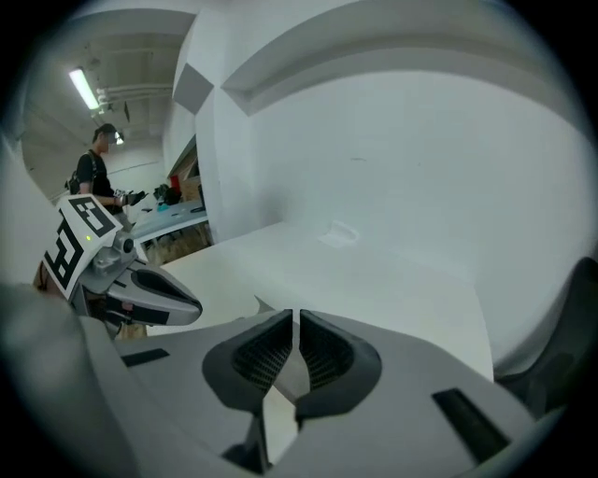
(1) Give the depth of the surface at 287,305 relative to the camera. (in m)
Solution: 0.259
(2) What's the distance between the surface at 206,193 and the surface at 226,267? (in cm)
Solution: 71.6
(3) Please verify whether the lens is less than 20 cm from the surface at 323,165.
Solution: No
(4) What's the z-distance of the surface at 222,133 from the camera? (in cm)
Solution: 53.2
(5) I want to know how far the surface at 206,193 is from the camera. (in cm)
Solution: 81.1
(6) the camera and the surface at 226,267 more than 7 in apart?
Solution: Yes
